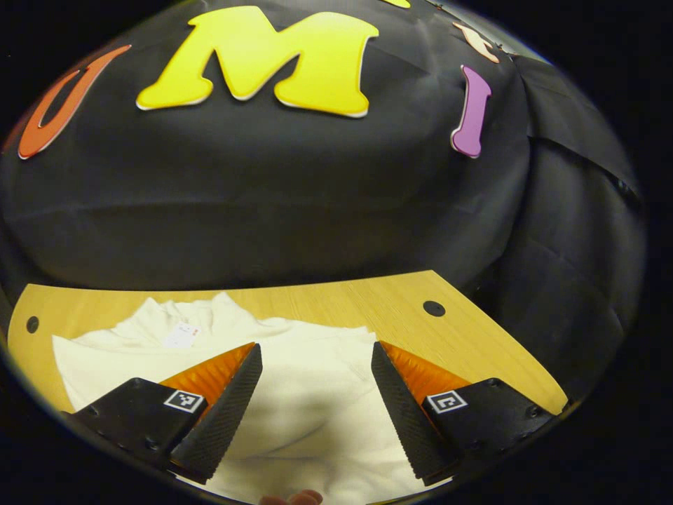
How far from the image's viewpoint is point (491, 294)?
0.65 metres

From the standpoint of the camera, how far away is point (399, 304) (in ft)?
1.36

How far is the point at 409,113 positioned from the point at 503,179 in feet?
1.40

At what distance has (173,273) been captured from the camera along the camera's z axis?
312mm

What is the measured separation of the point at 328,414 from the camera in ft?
0.60

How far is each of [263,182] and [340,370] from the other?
1.014 feet

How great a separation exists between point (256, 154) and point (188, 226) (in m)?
0.16

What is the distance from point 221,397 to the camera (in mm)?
71

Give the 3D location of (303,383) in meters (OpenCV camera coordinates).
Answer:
(-0.036, 0.173, 0.219)

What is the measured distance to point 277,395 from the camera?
19.5cm

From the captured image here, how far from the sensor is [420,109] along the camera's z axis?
1.030ft

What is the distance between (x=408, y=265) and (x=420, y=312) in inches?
6.91

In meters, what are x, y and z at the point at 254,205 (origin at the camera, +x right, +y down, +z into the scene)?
(-0.121, -0.080, 0.313)

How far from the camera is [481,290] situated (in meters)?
0.69

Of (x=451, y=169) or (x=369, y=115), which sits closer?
(x=369, y=115)

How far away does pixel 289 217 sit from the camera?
348mm

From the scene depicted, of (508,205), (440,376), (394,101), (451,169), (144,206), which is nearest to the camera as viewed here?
(440,376)

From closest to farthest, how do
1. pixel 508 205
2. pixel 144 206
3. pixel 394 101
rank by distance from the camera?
pixel 144 206 < pixel 394 101 < pixel 508 205

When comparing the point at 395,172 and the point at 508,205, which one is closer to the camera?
the point at 395,172

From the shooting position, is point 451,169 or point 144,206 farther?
point 451,169

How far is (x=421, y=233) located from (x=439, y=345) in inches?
11.42

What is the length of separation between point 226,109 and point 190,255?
26.2cm

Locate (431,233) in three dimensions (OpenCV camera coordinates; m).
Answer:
(0.232, -0.054, 0.513)
